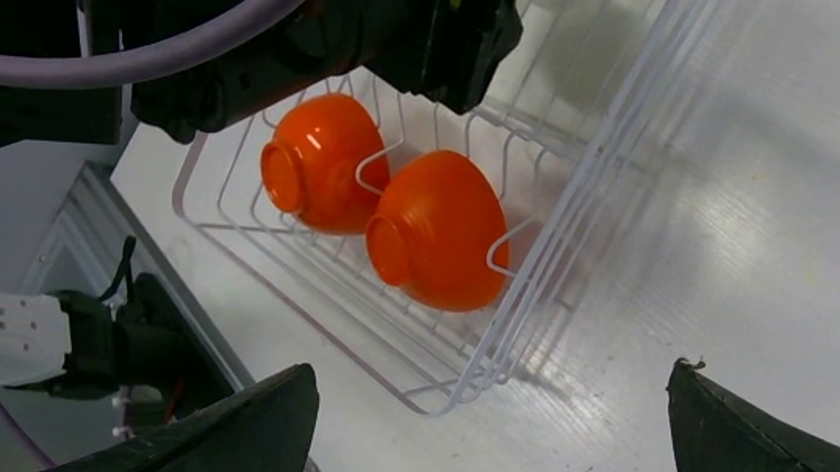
The separation between the fingertips and the dish rack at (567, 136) measures 342 mm.
